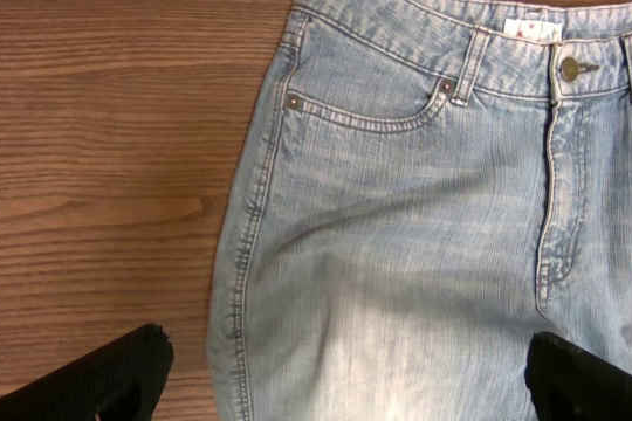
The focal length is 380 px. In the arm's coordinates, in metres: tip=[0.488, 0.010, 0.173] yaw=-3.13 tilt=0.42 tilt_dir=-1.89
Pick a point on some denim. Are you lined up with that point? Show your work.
Denim: at (476, 198)
Going straight down, the gripper lands at: (312, 242)
Offset right in the picture: about 0.123 m
Offset up in the picture: about 0.033 m
Picture right, in the arm's axes = (cos(yaw), sin(yaw)) = (cos(-3.13), sin(-3.13)) = (-1.000, -0.012)
Picture up, in the arm's axes = (-sin(yaw), cos(yaw)) = (0.012, -1.000)
Move = offset right * picture right + offset up * picture up = 0.123 * (-1.000, -0.012) + 0.033 * (0.012, -1.000) = (-0.123, -0.034) m
Goal = tip + move = (0.488, 0.010) + (-0.123, -0.034) = (0.365, -0.024) m
Distance to move = sqrt((-0.123)^2 + (-0.034)^2) = 0.128 m
Lined up (within 0.02 m)? 0.128 >= 0.02, so no
